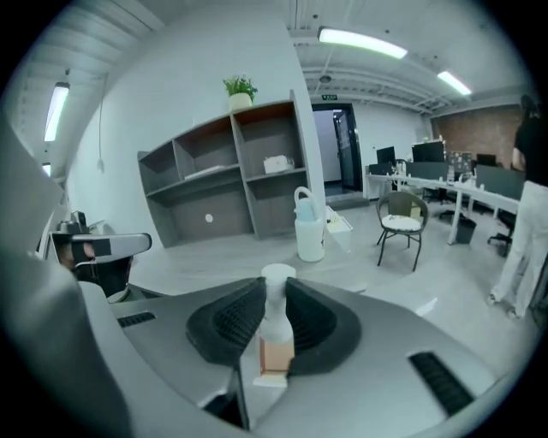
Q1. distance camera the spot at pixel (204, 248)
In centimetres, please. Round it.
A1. 58 centimetres

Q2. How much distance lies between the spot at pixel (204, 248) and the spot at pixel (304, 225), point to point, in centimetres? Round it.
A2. 51 centimetres

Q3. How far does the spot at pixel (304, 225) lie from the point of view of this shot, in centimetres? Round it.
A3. 34 centimetres

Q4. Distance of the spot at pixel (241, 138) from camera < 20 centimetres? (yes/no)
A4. No

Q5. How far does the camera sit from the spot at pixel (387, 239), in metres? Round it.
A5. 1.35 metres

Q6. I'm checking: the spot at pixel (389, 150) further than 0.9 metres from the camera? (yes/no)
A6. Yes

